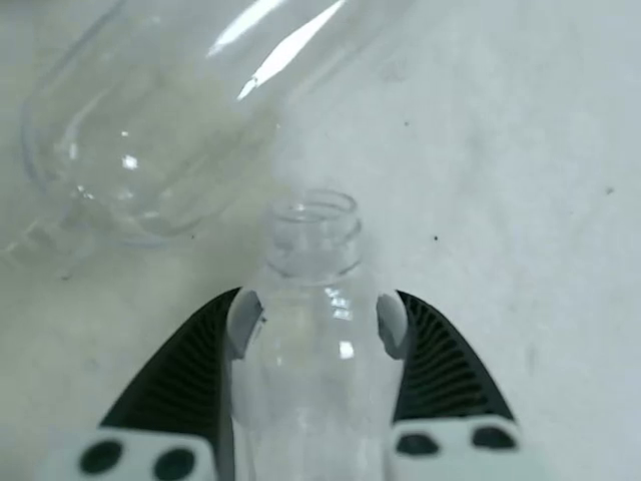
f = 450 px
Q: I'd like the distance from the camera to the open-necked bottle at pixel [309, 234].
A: The open-necked bottle at pixel [309, 234] sits about 12.6 cm away.
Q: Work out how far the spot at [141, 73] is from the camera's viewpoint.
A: It's roughly 11.5 cm from the lens.
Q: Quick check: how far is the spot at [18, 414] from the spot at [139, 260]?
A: Somewhere around 6.3 cm.
